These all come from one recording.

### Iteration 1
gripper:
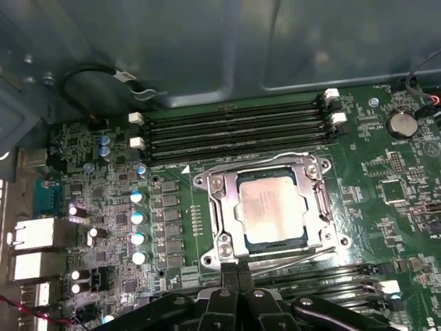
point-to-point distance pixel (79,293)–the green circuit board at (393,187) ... 23.1 centimeters
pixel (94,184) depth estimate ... 20.2 centimeters

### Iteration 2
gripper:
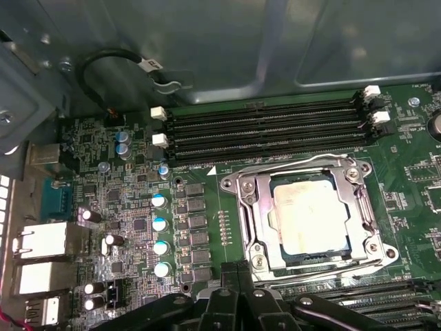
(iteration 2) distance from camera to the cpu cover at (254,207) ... 17.1 centimeters
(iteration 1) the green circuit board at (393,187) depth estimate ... 19.8 centimeters

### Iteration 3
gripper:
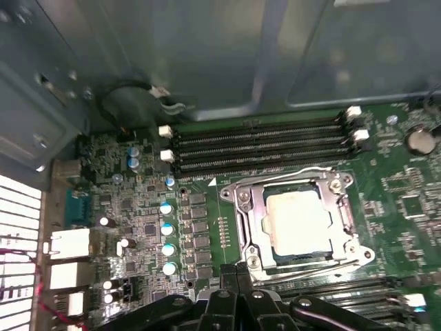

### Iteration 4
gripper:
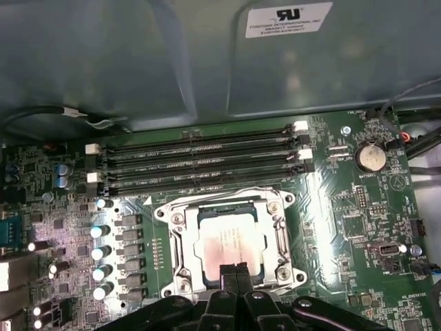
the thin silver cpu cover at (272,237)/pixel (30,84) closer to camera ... pixel (30,84)
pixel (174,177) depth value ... 20.3 centimeters
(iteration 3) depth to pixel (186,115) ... 22.1 centimeters
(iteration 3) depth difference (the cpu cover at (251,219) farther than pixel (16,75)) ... 7.4 centimeters
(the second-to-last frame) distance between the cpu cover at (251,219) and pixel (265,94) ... 9.3 centimeters
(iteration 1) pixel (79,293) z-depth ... 17.9 centimeters
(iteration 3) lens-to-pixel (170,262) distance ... 18.7 centimeters
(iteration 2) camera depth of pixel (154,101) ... 19.3 centimeters
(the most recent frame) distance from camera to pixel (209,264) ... 18.7 centimeters
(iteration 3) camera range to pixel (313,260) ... 18.7 centimeters
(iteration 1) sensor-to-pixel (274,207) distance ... 18.7 centimeters
